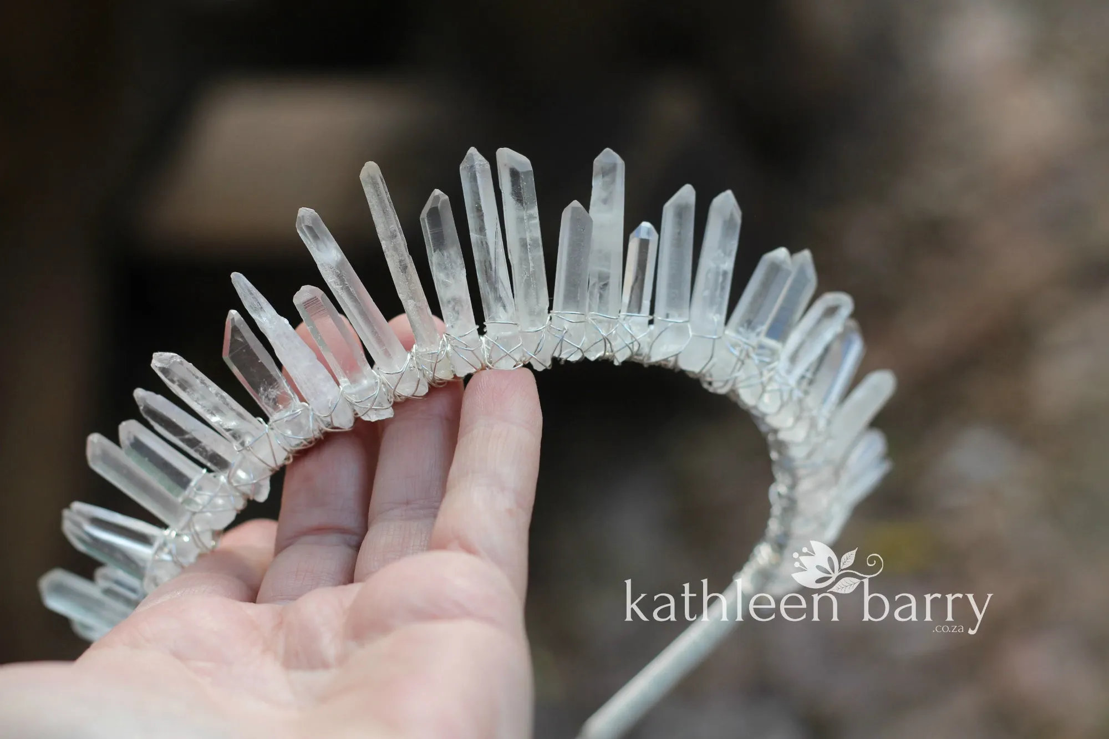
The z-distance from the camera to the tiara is twenty-one centimetres.
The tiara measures sixteen centimetres across.
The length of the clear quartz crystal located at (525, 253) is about four centimetres.
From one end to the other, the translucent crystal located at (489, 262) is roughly five centimetres.
